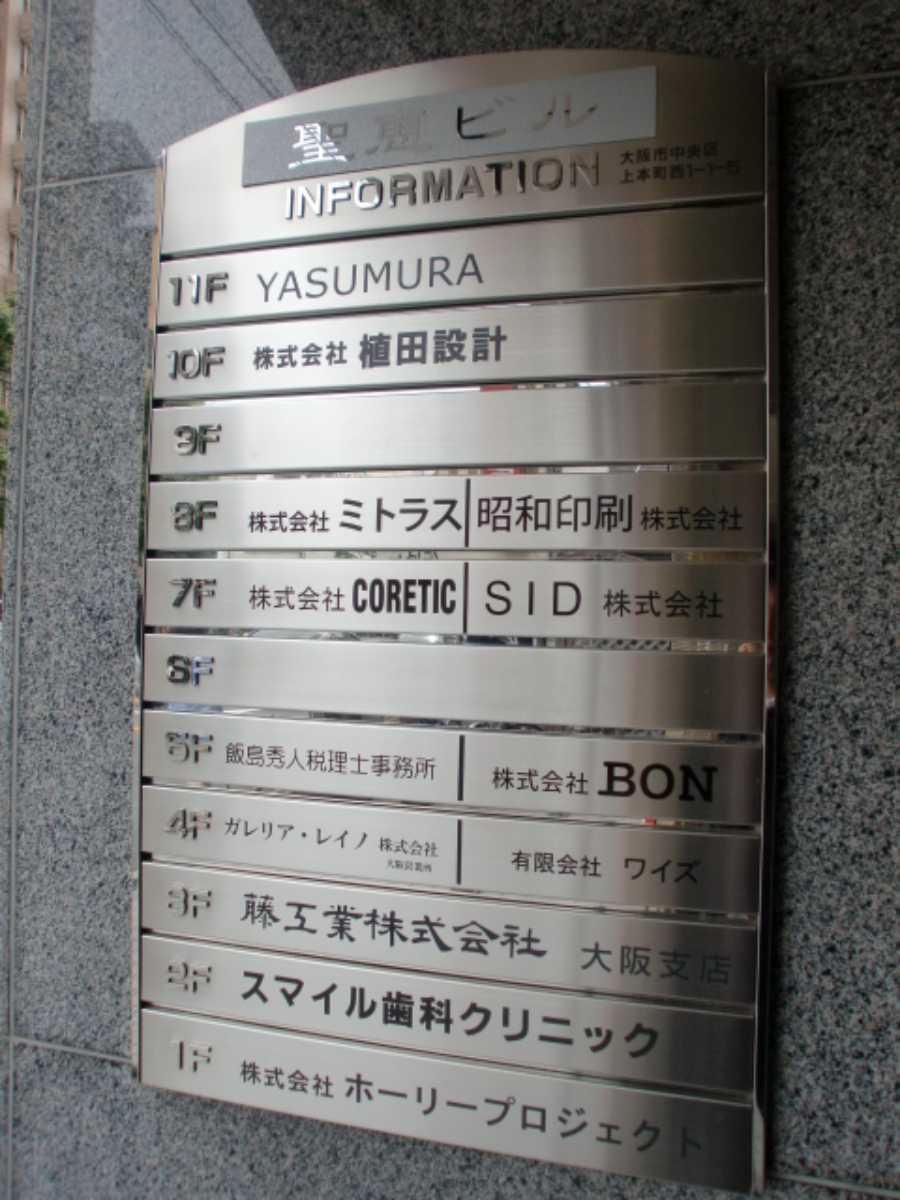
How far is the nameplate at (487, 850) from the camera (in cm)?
61.3
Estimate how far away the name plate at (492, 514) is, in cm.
61.5
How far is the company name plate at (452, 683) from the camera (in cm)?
61.4
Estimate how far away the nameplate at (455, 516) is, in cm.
61.5
